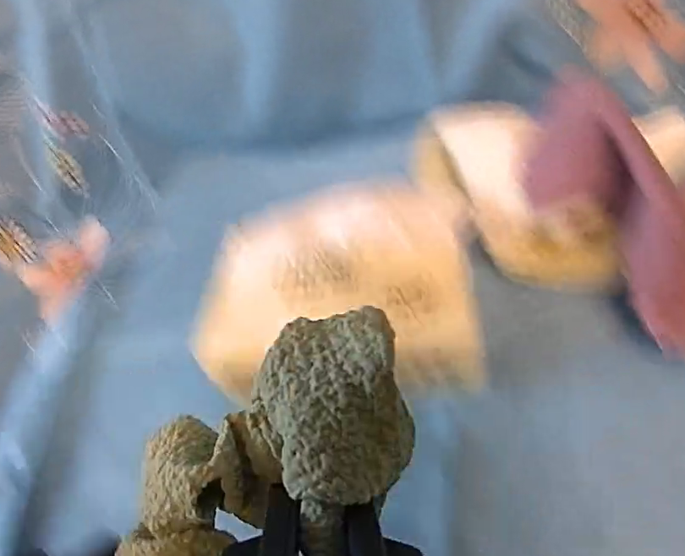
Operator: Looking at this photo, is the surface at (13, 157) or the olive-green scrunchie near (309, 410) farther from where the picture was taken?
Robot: The surface at (13, 157)
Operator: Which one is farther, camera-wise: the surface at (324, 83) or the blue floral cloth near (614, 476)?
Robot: The surface at (324, 83)
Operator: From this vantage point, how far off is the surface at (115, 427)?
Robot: 291 millimetres
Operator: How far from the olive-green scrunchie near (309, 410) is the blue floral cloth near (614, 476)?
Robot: 159 millimetres
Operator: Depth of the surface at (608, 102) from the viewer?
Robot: 200 millimetres
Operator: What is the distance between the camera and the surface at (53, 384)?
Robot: 330 millimetres
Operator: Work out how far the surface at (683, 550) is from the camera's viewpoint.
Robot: 156 millimetres
